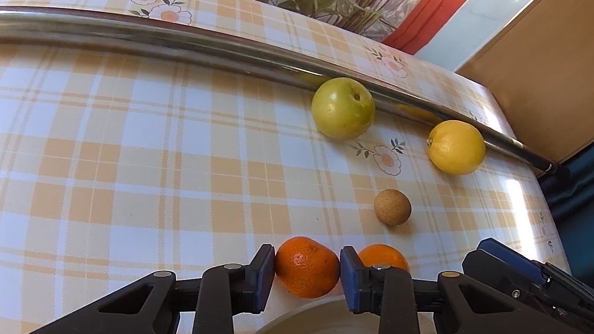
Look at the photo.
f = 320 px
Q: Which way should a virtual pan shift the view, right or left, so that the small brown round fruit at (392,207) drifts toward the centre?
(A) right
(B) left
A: A
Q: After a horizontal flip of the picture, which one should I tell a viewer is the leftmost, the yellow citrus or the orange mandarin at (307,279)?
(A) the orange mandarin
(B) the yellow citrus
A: B
